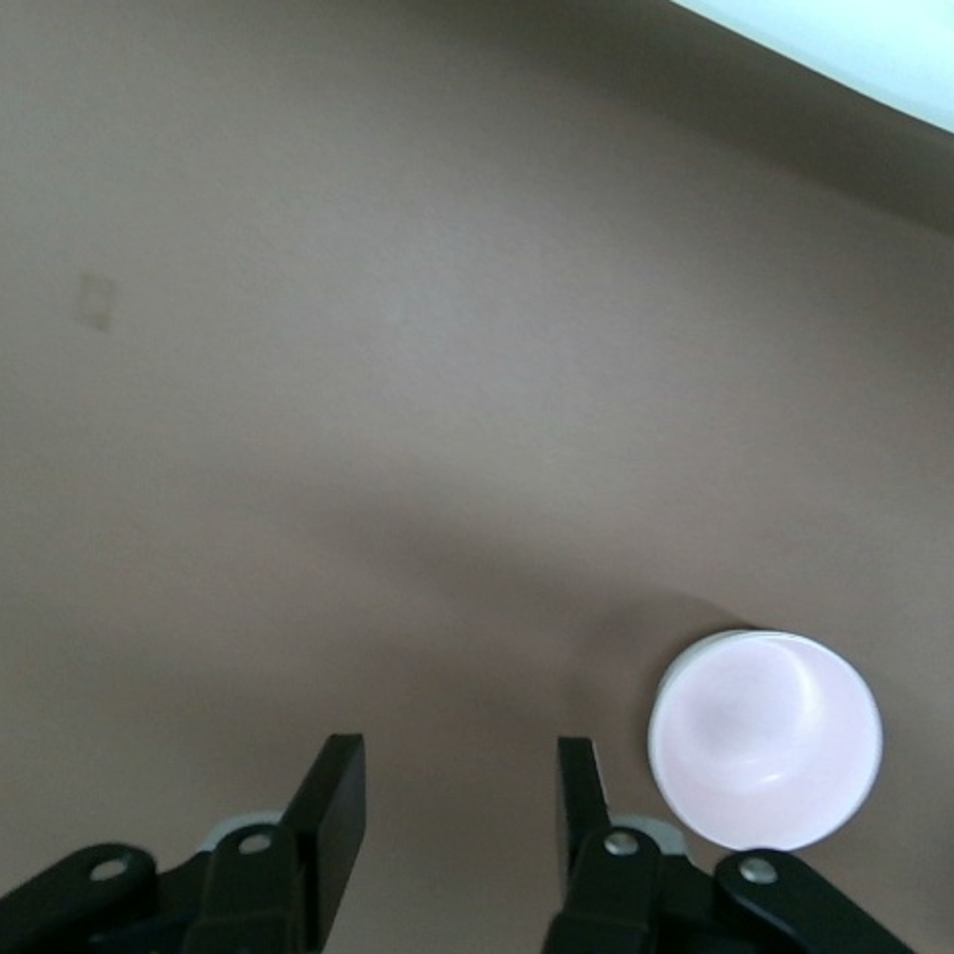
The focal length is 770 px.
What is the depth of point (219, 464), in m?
0.44
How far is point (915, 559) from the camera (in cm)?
44.4
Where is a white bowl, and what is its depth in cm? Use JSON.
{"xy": [764, 720], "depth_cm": 43.9}
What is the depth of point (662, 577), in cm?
44.4
